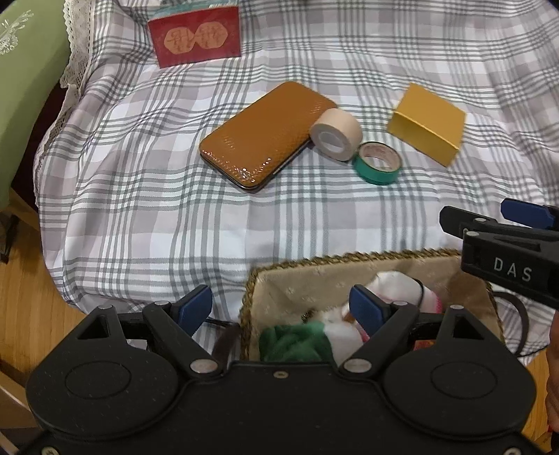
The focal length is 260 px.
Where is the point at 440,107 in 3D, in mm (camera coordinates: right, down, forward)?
(189, -145, 248)

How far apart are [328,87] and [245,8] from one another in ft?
0.686

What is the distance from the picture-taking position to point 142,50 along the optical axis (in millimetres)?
309

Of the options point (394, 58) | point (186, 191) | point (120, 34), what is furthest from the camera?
point (394, 58)

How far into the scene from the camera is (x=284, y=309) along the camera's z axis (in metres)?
0.236

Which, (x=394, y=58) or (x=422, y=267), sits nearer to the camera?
(x=422, y=267)

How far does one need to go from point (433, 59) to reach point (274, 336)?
18.71 inches

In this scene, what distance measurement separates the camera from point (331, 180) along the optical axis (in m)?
0.243

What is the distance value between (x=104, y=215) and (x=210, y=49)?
0.286 metres

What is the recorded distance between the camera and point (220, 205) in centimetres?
22.9

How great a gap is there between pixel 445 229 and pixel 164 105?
0.332m

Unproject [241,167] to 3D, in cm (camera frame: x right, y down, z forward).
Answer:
(-3.8, -5.5, 22.9)

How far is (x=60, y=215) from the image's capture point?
23.8 cm

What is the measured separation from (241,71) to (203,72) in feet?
0.180

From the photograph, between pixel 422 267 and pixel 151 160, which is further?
pixel 151 160

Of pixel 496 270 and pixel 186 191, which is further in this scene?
pixel 186 191

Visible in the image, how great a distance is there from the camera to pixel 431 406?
1.58 inches

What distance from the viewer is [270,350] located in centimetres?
17.5

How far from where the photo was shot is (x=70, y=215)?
0.211 m

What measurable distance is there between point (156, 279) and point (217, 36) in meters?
0.343

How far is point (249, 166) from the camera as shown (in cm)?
23.0

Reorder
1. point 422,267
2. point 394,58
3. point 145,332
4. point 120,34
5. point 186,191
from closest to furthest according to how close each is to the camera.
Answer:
1. point 145,332
2. point 422,267
3. point 186,191
4. point 120,34
5. point 394,58

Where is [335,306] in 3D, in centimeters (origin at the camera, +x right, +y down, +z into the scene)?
(5.2, 7.7, 24.7)
